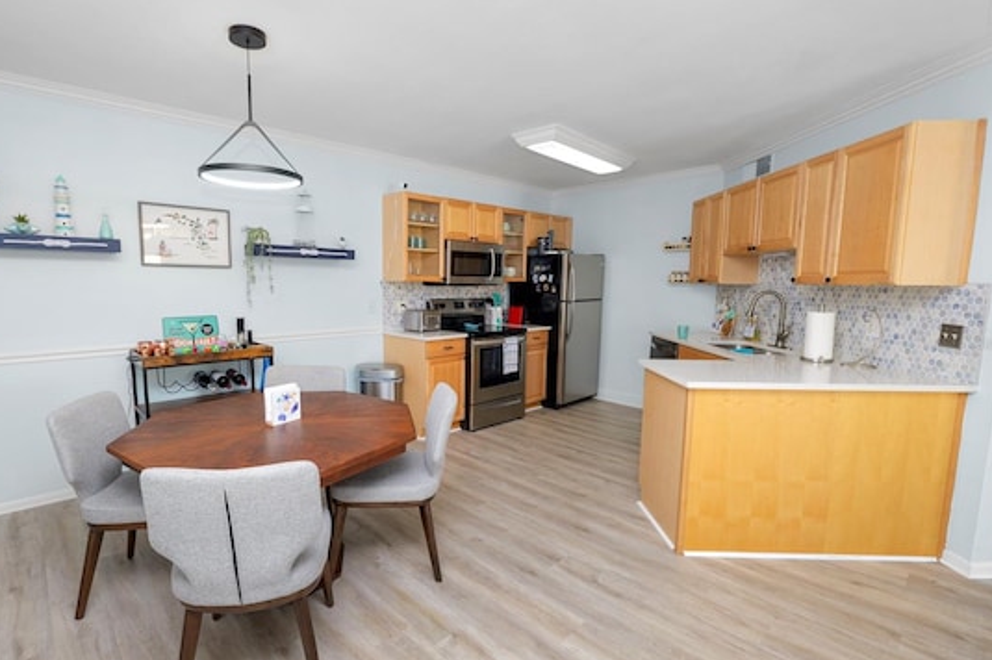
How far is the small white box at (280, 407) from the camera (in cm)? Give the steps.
Endpoints: (282, 384), (282, 425)
Real span ~ 19.0 cm
Span in pixels = 425 - 384 = 41 px
Focal length ~ 490 px
Depth = focal length * real span / span in pixels = 490 * 19.0 / 41 = 227.1 cm
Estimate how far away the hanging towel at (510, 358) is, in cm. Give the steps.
Endpoints: (510, 336), (510, 374)
Real span ~ 37.4 cm
Span in pixels = 374 - 336 = 38 px
Depth = focal length * real span / span in pixels = 490 * 37.4 / 38 = 482.3 cm
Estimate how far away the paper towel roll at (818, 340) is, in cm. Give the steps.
Endpoints: (821, 310), (816, 363)
Real span ~ 32.3 cm
Span in pixels = sqrt((821 - 816)**2 + (363 - 310)**2) = 53 px
Depth = focal length * real span / span in pixels = 490 * 32.3 / 53 = 298.6 cm
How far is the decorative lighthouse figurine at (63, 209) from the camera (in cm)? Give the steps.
Endpoints: (62, 175), (64, 236)
Real span ~ 35.9 cm
Span in pixels = sqrt((64 - 62)**2 + (236 - 175)**2) = 61 px
Depth = focal length * real span / span in pixels = 490 * 35.9 / 61 = 288.4 cm
